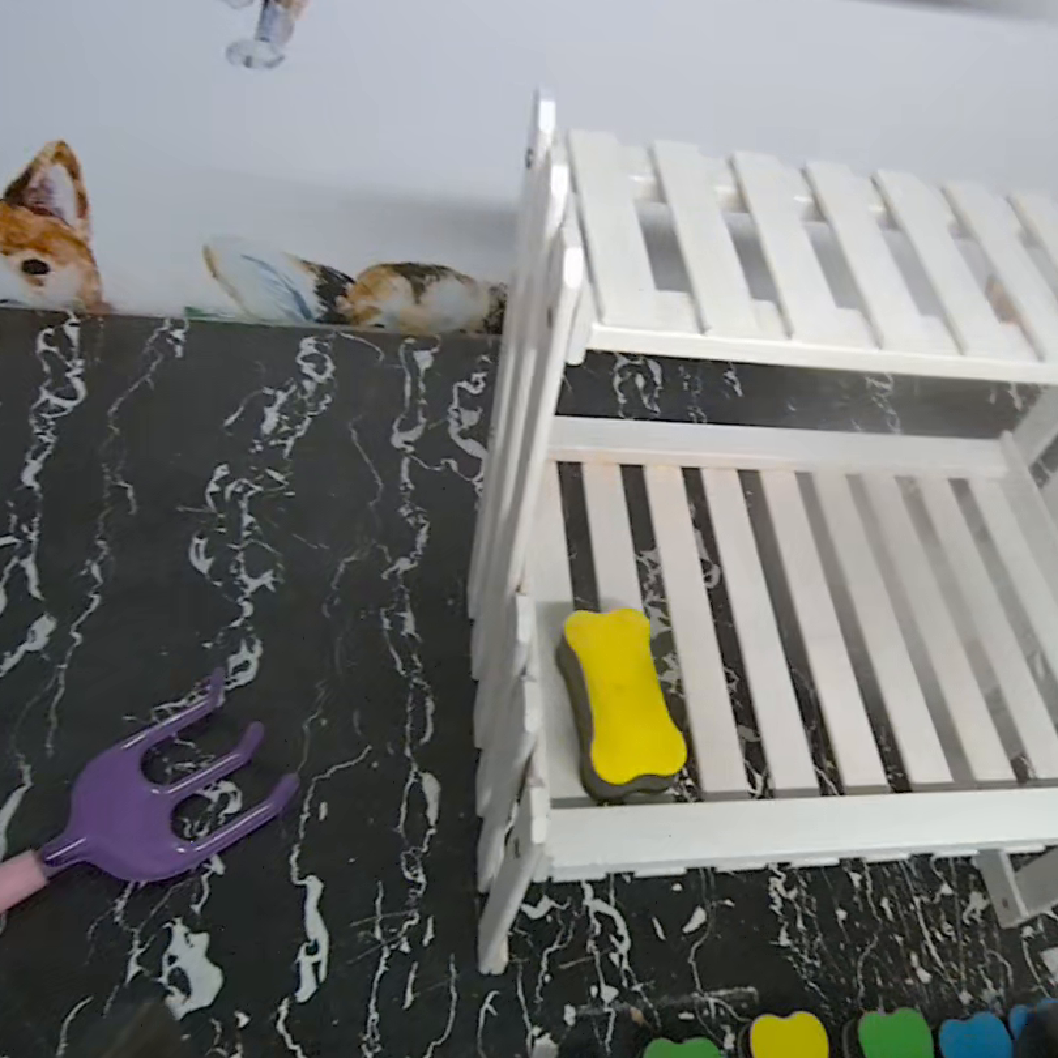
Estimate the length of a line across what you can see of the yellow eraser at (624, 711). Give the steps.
True span: about 6.8 cm
Opposite edges: (606, 613), (639, 790)
Apparent span = sqrt((639 - 606)^2 + (790 - 613)^2) = 180 px
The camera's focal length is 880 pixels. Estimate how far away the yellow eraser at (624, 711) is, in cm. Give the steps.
Depth = focal length * true span / apparent span = 880 * 6.8 / 180 = 33.2 cm
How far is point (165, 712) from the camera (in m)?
0.454
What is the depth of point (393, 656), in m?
0.498
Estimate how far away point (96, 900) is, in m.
0.399
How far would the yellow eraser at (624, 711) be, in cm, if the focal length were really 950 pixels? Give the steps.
Depth = focal length * true span / apparent span = 950 * 6.8 / 180 = 35.9 cm
